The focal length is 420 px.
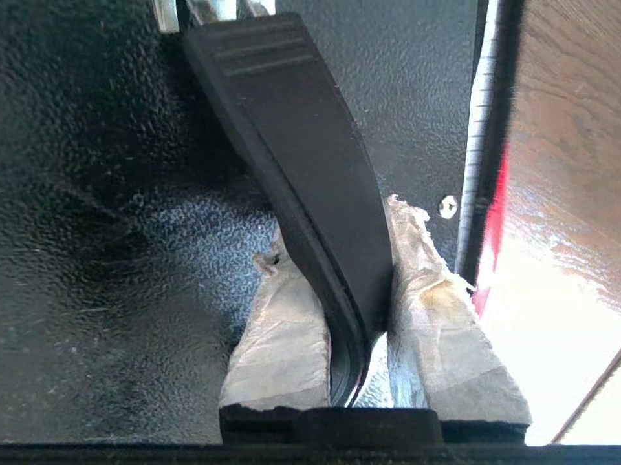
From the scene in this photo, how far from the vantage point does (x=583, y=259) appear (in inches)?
19.83

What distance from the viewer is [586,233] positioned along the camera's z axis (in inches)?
19.03

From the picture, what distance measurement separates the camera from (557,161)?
1.347 ft

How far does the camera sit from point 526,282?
47.9 centimetres

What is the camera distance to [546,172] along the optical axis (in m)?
0.410
